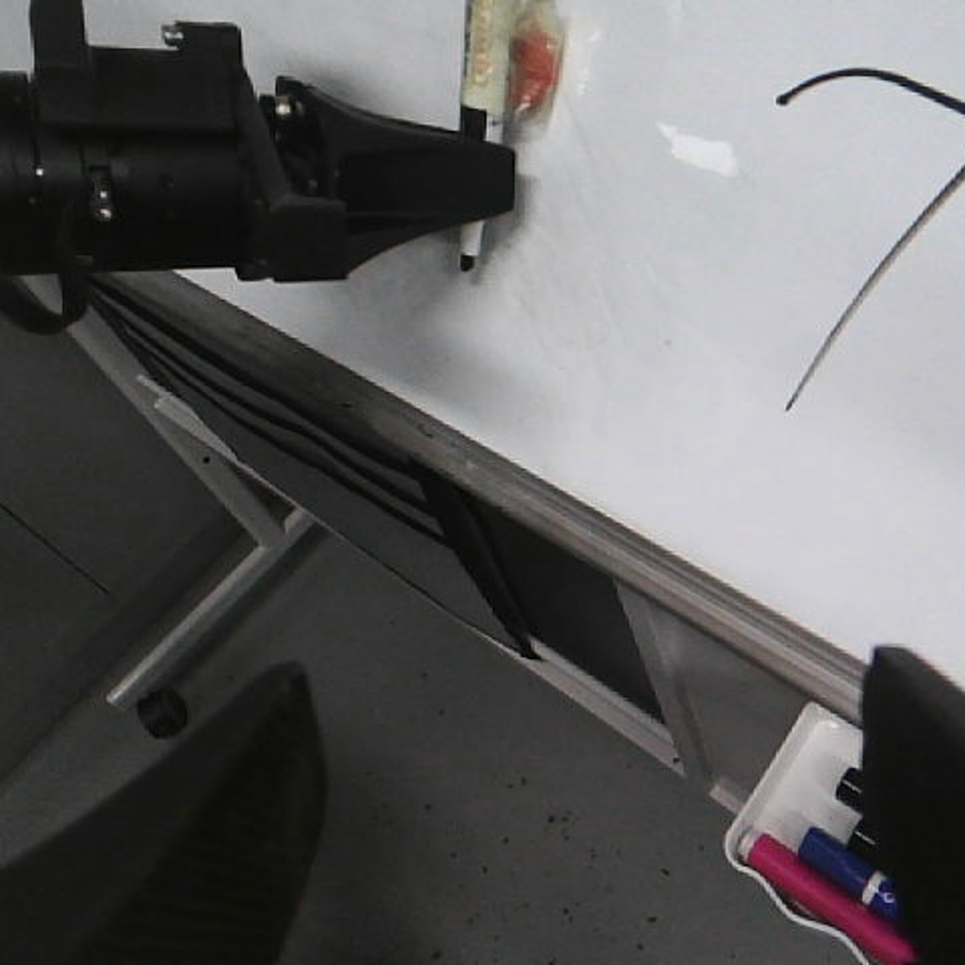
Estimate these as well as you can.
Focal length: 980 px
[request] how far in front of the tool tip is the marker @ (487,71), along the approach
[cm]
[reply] 24.5
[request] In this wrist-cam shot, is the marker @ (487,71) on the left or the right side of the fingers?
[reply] left
